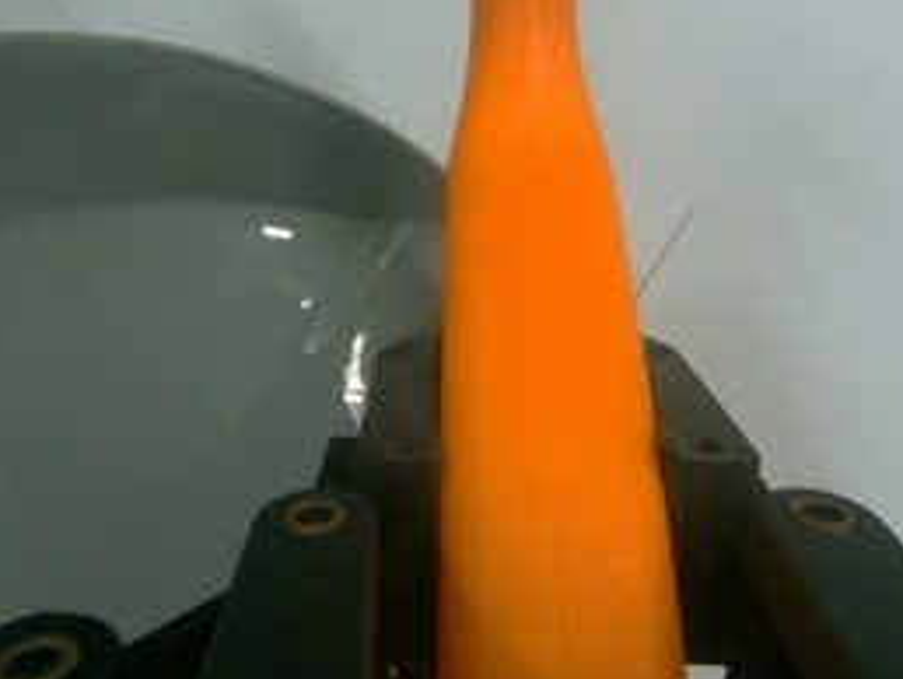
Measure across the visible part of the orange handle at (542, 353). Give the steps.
Actual span ≈ 2.4 cm
Opposite edges: (442, 353), (642, 353)
Span in pixels = 642 − 442 = 200 px
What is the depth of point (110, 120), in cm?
18.9
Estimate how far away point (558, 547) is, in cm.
7.6
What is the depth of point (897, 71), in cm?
20.0
